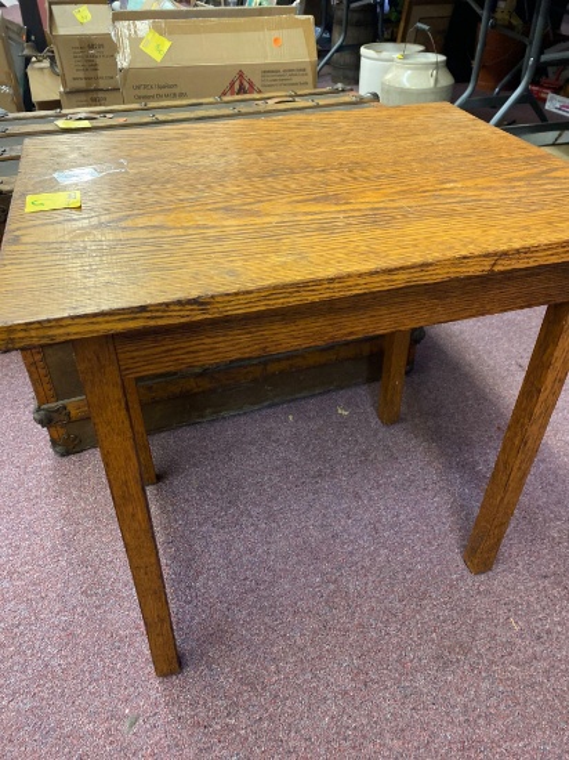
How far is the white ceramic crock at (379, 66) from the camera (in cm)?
280.7
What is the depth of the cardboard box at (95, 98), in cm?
206.6
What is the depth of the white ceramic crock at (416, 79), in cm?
250.8
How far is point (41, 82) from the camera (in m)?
2.400
